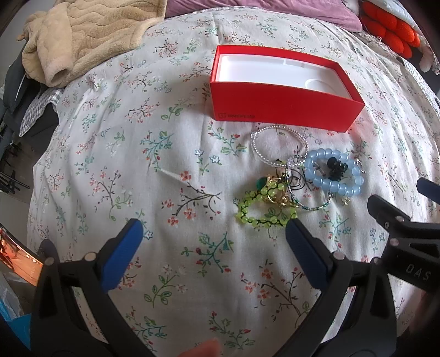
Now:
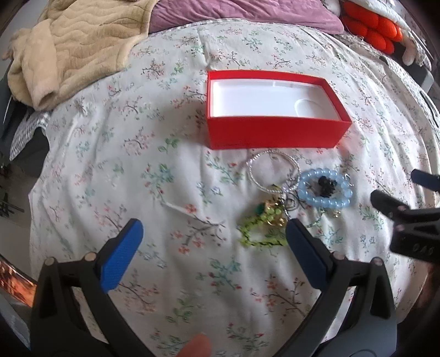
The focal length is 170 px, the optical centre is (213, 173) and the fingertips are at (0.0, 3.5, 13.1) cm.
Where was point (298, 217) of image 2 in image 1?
[303, 199]
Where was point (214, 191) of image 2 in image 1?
[212, 160]
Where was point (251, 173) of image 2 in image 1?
[255, 145]
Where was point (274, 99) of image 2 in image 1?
[284, 75]
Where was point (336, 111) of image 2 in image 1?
[348, 93]
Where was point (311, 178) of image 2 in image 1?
[319, 158]
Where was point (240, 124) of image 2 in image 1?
[245, 91]
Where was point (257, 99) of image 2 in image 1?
[266, 74]
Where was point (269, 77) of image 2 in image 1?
[280, 55]
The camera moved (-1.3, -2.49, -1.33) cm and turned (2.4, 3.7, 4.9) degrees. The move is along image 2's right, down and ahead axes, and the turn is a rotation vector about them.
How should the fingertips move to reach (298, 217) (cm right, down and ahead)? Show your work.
Match in image 1: (303, 199)
Lens distortion: too large to triangulate
Estimated depth ≈ 16.4 cm
Right of the camera ≈ 9.3 cm
Down from the camera ≈ 4.8 cm
Offset = (right, down, depth) − fingertips = (9.3, 4.8, 16.4) − (0.0, 3.5, 13.1) = (9.3, 1.3, 3.3) cm
Between the fingers? no
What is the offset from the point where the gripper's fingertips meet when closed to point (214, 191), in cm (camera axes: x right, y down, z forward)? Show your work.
Match in image 1: (212, 160)
Lens distortion: small
With the camera's turn undone = (212, 160) rotated by (-2.4, -3.7, -4.9) degrees = (200, 168)
Parallax in y = 168 − 191 = -23 px
Pixels from centre = 168 − 173 = -5 px
Depth = (focal length × move down − pixels from centre × move ahead) / parallax = (170 × (-2.49) − (-5) × (-1.33)) / (-23) = (-423.3 − 6.65) / (-23) = -429.95 / (-23) = 18.7 cm
Right of the camera = (x − centre x) × depth / focal length = (214 − 213) × 18.7 / 170 = 0.1 cm
Down from the camera = (y − centre y) × depth / focal length = (191 − 173) × 18.7 / 170 = 2.0 cm
Offset = (right, down, depth) − fingertips = (0.1, 2.0, 18.7) − (0.0, 3.5, 13.1) = (0.1, -1.5, 5.6) cm
Between the fingers? no
